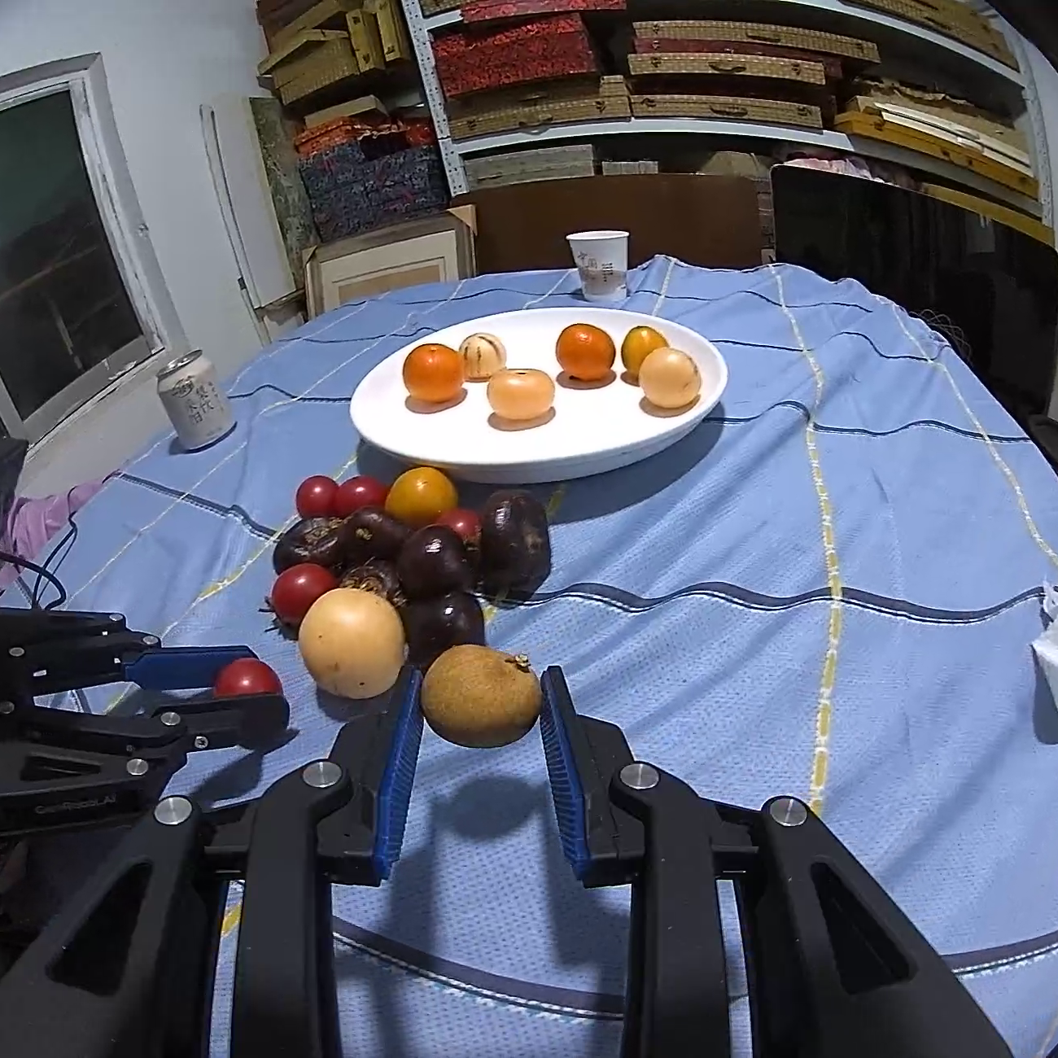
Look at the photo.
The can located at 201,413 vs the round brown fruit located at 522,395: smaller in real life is the round brown fruit.
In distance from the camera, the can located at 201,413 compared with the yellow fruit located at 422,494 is farther.
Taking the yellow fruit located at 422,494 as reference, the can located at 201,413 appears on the left side in the photo.
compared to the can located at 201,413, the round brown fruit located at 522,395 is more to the right in this shot.
